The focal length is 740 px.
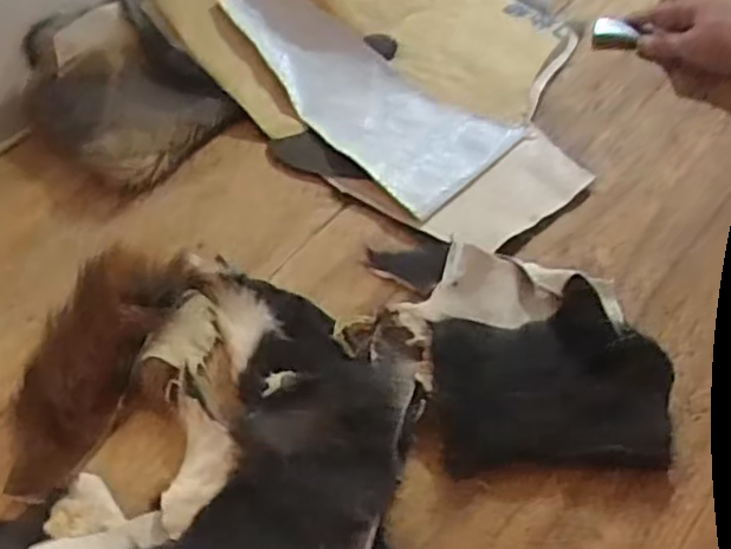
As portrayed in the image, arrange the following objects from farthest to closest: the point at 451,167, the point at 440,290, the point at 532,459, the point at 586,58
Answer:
the point at 586,58 → the point at 451,167 → the point at 440,290 → the point at 532,459

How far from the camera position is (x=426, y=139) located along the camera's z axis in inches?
23.37

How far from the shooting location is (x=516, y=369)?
44.4 cm

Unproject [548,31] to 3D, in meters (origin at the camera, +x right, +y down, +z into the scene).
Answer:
(0.161, -0.214, 0.652)

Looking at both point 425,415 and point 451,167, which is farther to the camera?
point 451,167

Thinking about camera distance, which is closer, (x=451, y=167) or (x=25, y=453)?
(x=25, y=453)

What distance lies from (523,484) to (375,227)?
0.218 meters

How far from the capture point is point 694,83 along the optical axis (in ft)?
2.035

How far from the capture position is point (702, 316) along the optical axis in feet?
1.559

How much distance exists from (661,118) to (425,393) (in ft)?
1.084

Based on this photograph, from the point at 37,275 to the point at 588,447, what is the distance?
392mm

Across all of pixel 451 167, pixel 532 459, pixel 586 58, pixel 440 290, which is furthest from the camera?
pixel 586 58

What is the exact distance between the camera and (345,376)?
446mm

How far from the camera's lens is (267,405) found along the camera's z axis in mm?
428

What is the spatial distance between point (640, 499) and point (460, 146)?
0.298 meters

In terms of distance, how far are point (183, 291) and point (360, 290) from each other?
119 mm

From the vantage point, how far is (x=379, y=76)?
2.080 feet

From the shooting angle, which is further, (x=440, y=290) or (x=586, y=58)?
(x=586, y=58)

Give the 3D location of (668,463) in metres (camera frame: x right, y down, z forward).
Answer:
(0.171, 0.106, 0.418)

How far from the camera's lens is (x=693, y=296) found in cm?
48.4

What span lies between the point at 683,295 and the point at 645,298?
0.024 meters

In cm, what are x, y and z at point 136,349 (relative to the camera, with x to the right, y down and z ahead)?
(-14.0, 4.6, 45.5)

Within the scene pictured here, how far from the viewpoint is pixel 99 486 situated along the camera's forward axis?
414 mm
